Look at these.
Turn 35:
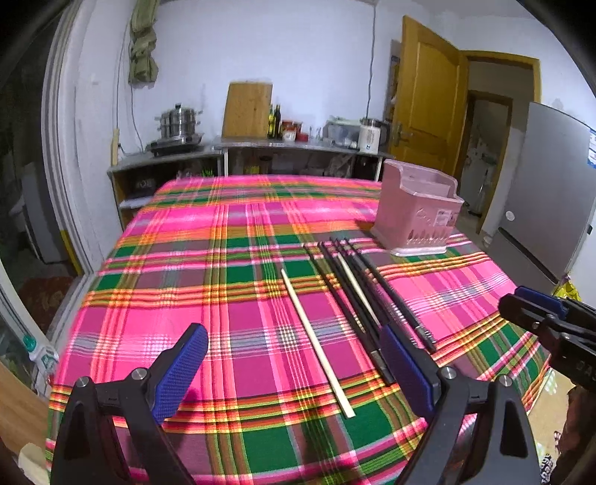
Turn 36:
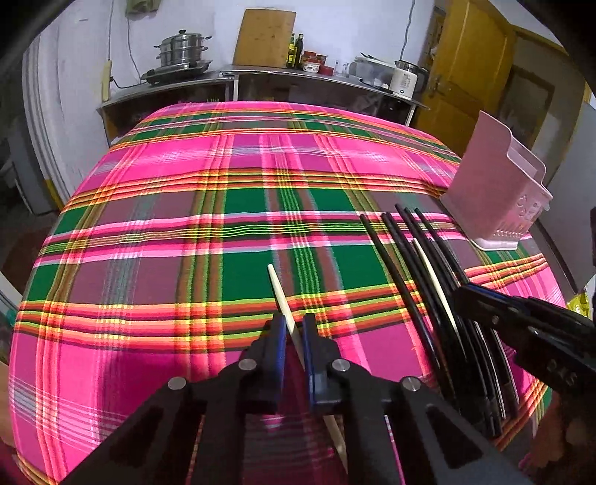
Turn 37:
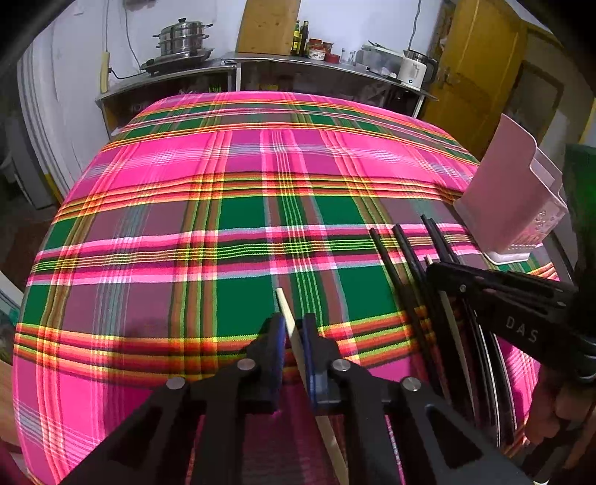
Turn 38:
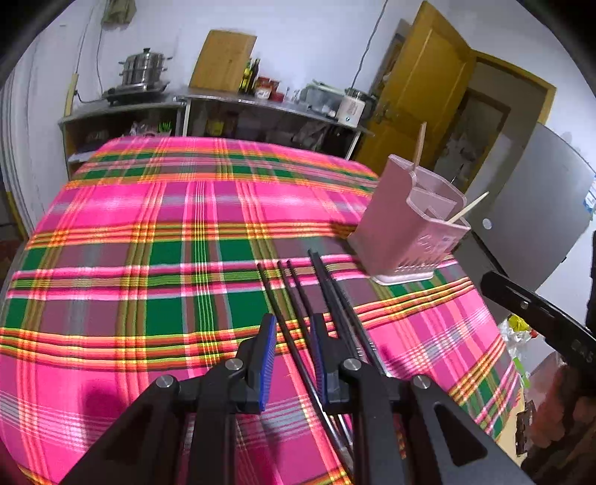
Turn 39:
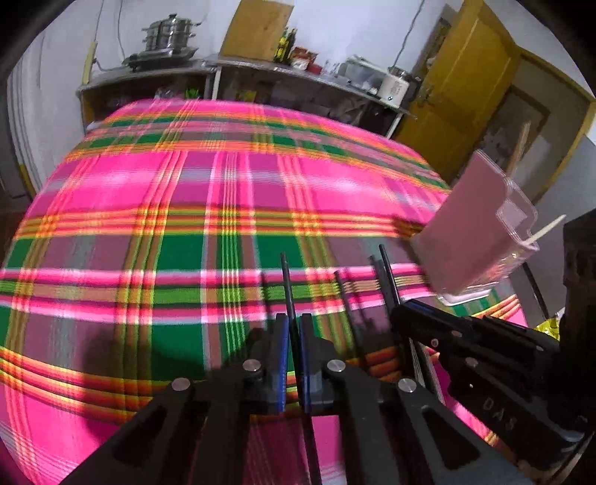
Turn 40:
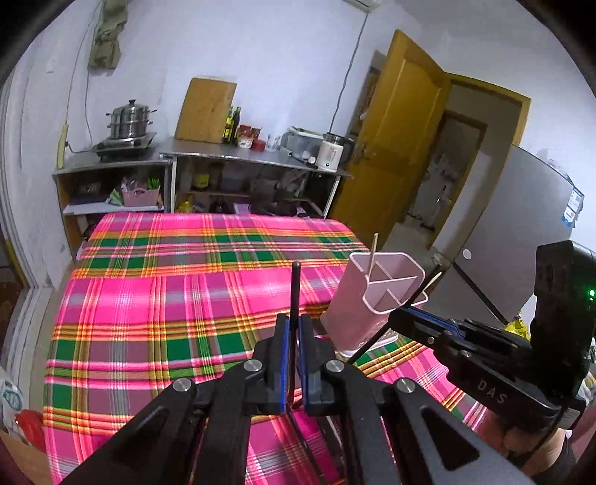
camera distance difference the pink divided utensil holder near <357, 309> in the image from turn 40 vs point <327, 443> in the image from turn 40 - 9.4 cm
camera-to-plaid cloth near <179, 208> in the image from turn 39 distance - 18.1 cm
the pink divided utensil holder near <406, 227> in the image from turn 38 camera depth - 23.8 cm
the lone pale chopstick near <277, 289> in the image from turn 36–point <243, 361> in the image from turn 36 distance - 6.6 cm
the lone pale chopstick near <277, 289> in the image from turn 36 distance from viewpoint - 14.2 cm
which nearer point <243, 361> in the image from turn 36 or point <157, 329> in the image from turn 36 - point <243, 361> in the image from turn 36
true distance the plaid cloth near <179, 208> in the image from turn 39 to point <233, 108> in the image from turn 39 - 30.9 cm
